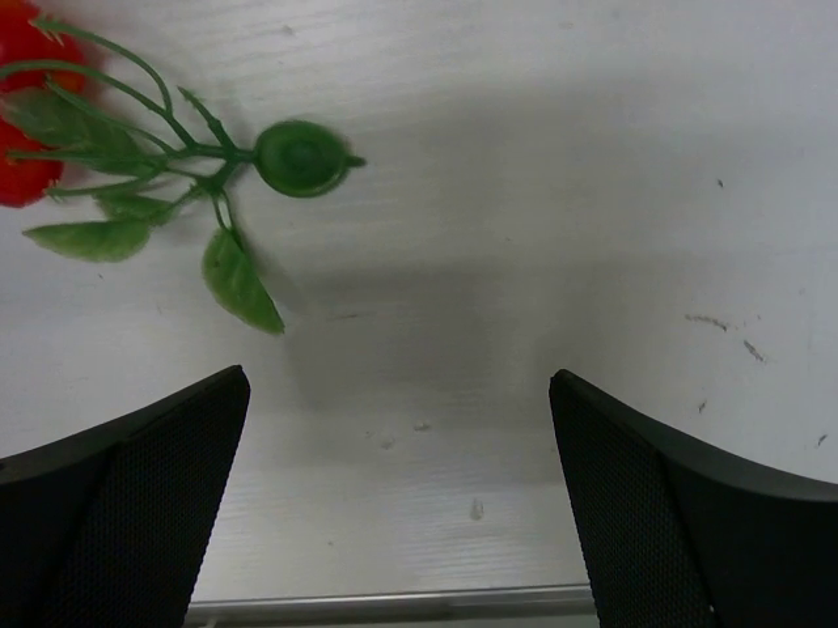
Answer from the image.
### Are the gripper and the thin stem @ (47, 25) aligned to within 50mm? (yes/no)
No

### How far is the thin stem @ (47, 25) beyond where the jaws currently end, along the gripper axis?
The thin stem @ (47, 25) is 3.4cm ahead.

